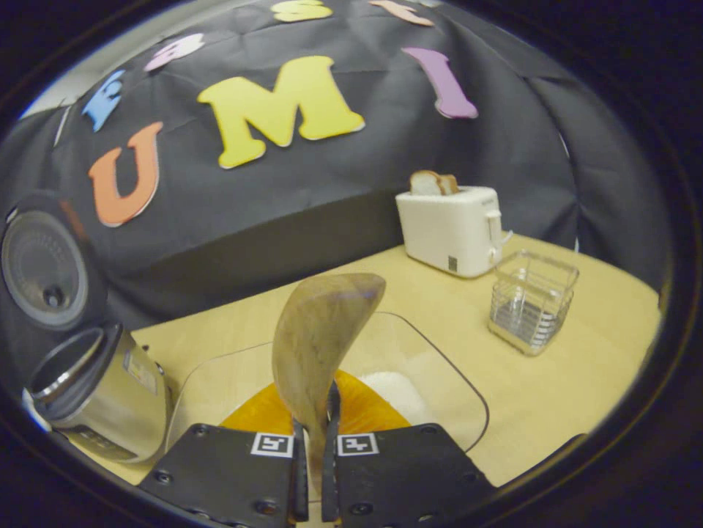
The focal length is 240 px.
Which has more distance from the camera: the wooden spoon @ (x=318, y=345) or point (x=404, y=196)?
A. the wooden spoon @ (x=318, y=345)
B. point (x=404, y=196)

B

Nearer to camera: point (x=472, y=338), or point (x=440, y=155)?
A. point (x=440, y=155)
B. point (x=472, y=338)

B

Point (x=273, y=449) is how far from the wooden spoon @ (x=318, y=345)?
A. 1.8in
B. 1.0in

A

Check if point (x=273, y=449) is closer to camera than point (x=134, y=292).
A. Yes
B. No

A

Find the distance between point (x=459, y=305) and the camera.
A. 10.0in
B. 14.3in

B

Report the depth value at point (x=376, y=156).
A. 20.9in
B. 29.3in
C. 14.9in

A

